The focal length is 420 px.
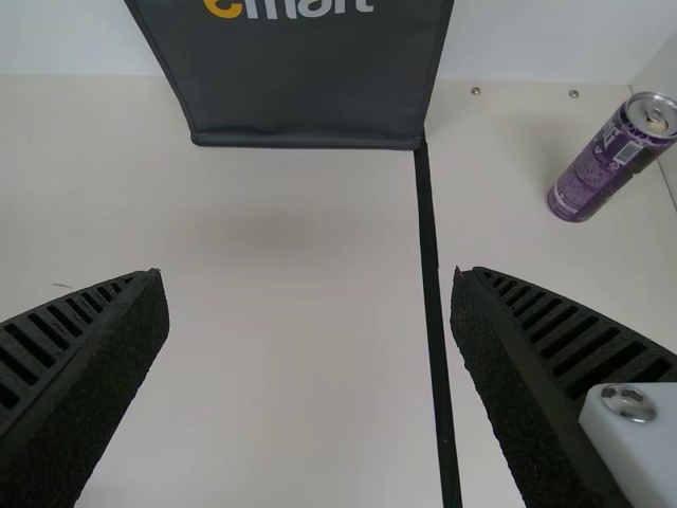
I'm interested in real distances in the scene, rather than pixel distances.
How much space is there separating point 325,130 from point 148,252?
25.3cm

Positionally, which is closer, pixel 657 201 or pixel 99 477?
pixel 99 477

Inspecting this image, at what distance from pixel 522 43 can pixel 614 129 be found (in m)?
0.214

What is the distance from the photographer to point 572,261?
477 mm

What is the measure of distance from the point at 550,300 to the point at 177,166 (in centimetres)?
50.9

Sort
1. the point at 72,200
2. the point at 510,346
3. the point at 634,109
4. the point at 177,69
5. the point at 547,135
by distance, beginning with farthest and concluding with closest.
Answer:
the point at 547,135
the point at 72,200
the point at 177,69
the point at 634,109
the point at 510,346

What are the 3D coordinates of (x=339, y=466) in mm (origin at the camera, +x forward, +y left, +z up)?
(385, 0, -198)

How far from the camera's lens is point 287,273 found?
462mm

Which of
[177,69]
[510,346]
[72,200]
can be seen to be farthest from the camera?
[72,200]

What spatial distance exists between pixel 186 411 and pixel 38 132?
16.37 inches

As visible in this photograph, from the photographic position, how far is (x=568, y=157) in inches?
21.19

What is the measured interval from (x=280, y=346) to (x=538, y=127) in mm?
443

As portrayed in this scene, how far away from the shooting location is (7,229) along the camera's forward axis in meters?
0.477

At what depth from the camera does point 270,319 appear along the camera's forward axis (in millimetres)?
441

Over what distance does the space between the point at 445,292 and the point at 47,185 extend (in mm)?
492

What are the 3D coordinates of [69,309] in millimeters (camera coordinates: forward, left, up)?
(88, 58, -12)

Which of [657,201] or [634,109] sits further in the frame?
[657,201]

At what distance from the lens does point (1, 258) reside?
0.462 meters

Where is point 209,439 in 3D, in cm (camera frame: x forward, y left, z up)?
(39.1, 12.3, -17.6)

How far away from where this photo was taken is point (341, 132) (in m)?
0.517

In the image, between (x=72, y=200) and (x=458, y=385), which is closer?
(x=458, y=385)

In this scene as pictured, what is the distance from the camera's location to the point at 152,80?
576mm

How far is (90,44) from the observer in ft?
1.754
